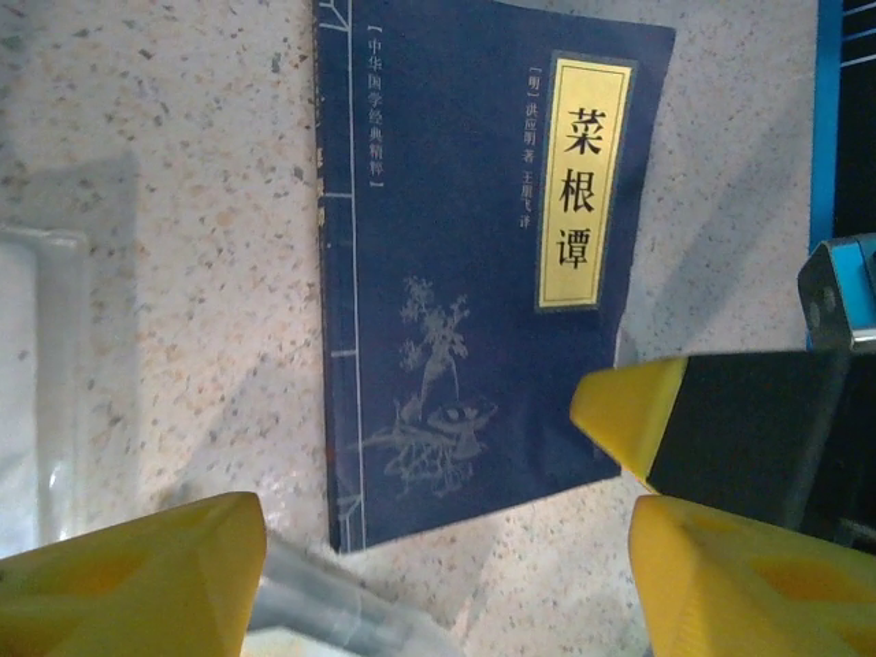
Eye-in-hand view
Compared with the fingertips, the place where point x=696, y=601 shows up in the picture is lower.
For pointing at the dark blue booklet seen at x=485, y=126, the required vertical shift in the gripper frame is up.
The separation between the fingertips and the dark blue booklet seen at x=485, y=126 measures 0.143 meters.
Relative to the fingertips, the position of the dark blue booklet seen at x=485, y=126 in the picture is higher.
